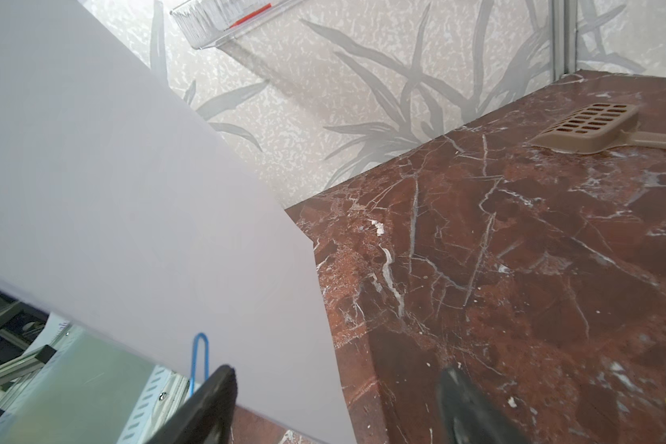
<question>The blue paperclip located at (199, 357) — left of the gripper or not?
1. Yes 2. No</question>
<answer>1</answer>
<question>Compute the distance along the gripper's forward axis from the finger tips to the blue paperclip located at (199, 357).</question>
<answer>9 mm</answer>
